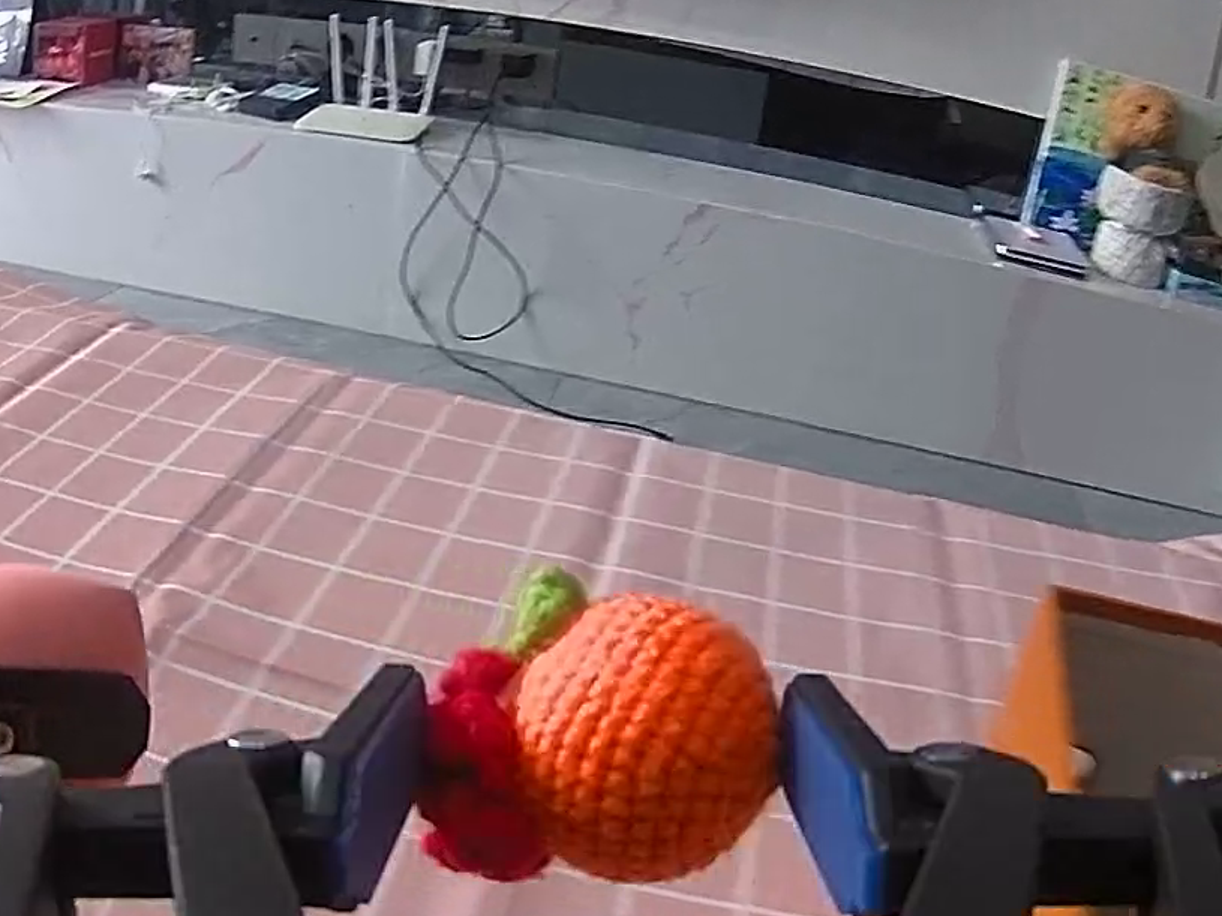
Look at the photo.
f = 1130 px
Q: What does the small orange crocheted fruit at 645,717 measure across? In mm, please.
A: 33 mm
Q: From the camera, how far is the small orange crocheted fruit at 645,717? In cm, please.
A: 13.6 cm
